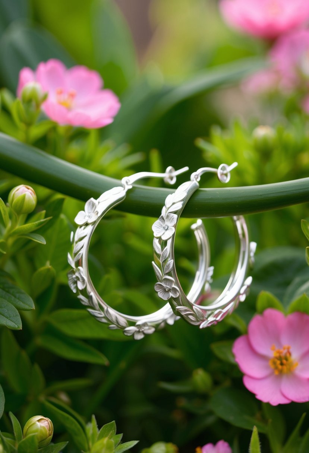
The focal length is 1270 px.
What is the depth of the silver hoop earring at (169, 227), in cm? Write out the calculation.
Edges: (197, 170), (210, 326)
True size ≈ 4.2 cm
Size in pixels = √((210 - 197)² + (326 - 170)²) = 157 px
Distance from the camera = focal length · true size / size in pixels = 1270 · 4.2 / 157 = 34.0 cm
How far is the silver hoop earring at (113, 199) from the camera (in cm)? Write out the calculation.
Edges: (139, 172), (139, 339)
True size ≈ 4.5 cm
Size in pixels = 339 - 172 = 167 px
Distance from the camera = focal length · true size / size in pixels = 1270 · 4.5 / 167 = 34.2 cm
